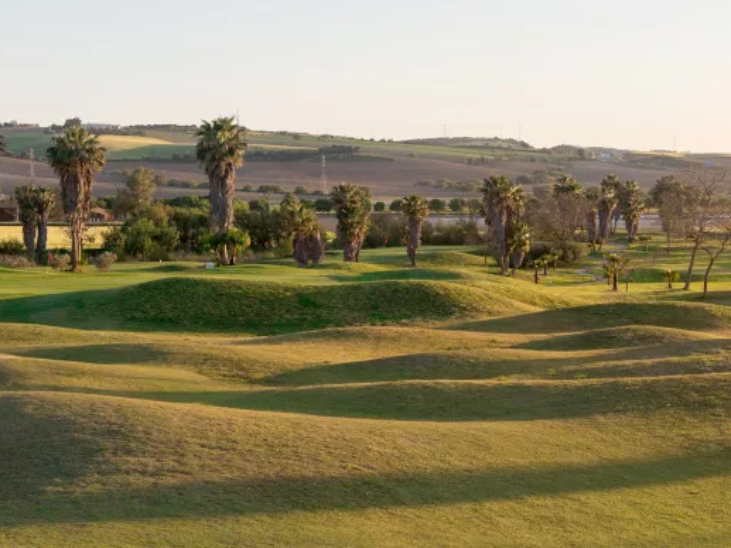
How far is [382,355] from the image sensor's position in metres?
34.1

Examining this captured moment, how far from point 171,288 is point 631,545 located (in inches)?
1456

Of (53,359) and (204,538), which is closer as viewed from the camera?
(204,538)

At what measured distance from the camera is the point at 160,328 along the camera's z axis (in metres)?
44.3

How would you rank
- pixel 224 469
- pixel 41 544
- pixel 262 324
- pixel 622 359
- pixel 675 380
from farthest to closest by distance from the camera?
pixel 262 324 > pixel 622 359 > pixel 675 380 > pixel 224 469 > pixel 41 544

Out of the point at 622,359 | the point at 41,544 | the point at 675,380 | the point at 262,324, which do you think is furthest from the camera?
the point at 262,324

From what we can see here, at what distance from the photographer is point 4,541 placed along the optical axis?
13.4 meters

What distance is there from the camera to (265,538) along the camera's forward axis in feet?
45.1

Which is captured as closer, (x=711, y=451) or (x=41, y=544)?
(x=41, y=544)

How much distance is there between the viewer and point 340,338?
36.7m

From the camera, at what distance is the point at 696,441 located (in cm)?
1948

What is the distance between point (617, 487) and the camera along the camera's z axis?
16890 mm

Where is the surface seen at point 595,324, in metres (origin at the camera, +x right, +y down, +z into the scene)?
(9.91, 2.16, 44.76)

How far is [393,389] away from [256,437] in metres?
6.74

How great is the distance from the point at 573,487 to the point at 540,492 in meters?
0.67

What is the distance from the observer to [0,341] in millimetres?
34220

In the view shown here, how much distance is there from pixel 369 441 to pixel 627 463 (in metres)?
4.52

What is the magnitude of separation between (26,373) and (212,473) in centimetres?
1113

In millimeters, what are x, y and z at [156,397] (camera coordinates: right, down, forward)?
(-4854, 2873, 24502)

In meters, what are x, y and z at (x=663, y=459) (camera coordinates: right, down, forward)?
(5.31, 3.31, 18.49)

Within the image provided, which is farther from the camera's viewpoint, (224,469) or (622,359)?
(622,359)

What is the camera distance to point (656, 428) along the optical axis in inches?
798

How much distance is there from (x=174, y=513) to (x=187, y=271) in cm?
6236
